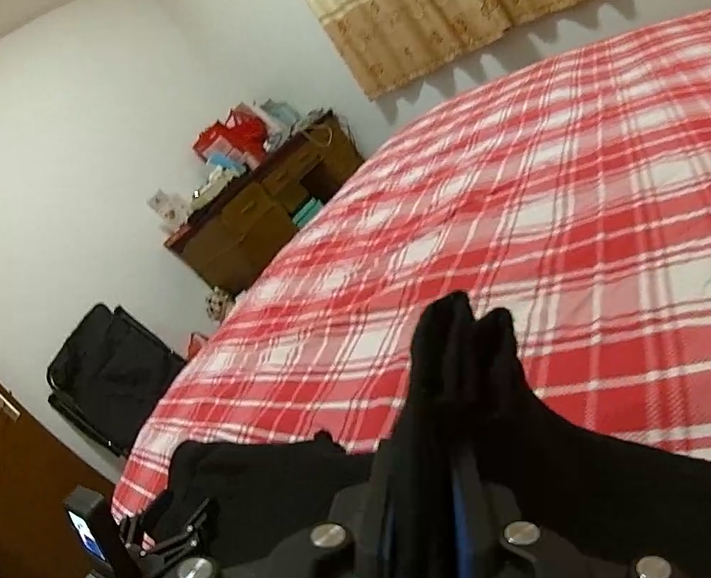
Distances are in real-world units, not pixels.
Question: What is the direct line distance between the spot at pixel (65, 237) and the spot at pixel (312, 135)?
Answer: ~146 centimeters

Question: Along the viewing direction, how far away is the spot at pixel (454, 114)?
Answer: Close to 113 centimeters.

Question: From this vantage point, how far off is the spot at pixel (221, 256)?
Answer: 210 centimeters from the camera.

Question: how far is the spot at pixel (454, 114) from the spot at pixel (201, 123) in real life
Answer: Around 193 centimeters, point to point.

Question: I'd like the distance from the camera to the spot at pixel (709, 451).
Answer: 14 centimeters, roughly.

